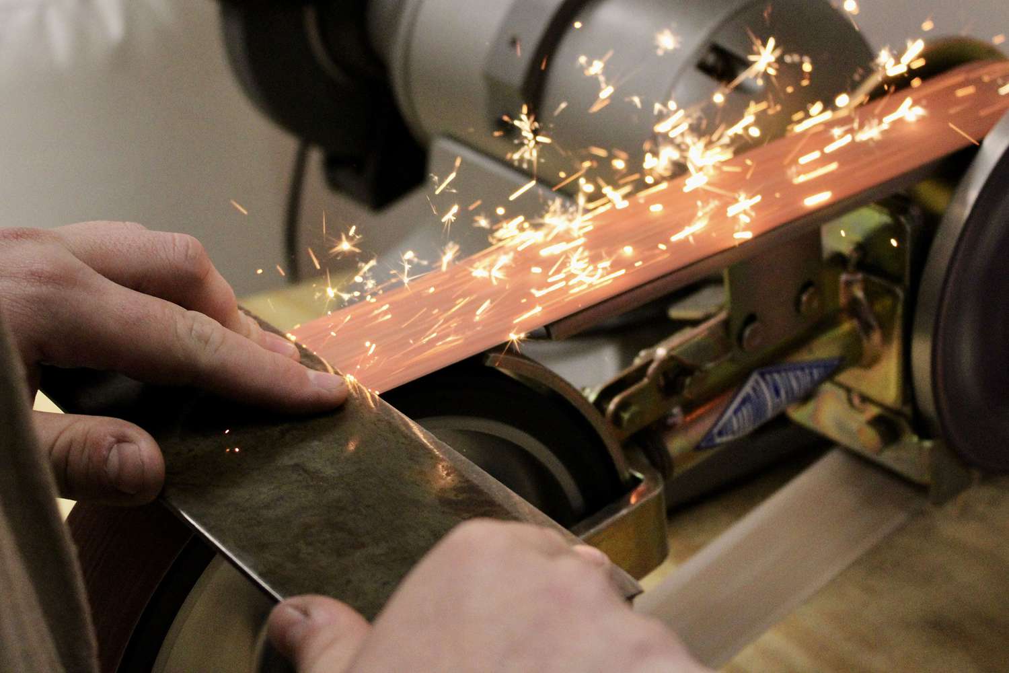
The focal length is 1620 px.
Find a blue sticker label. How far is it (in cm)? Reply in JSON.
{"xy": [767, 398], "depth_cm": 87.7}
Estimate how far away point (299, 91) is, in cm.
119.2
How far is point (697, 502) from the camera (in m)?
1.02
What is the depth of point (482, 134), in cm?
104.9
